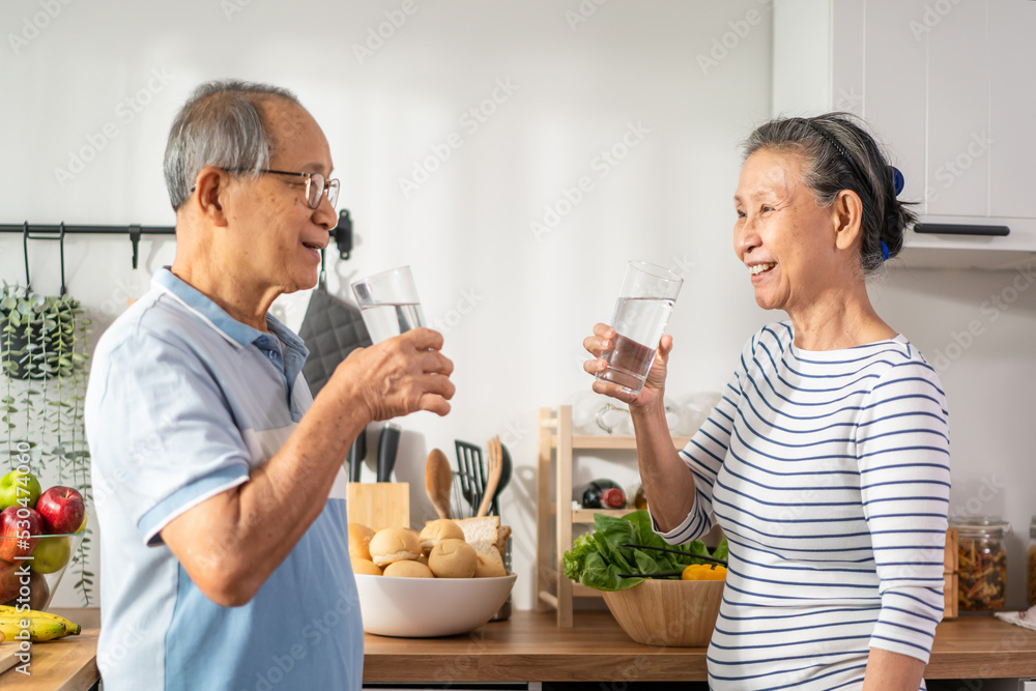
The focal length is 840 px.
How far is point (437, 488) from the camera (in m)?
1.956
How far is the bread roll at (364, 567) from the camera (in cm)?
164.5
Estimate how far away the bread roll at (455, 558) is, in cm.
165.0
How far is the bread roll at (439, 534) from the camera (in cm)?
174.6
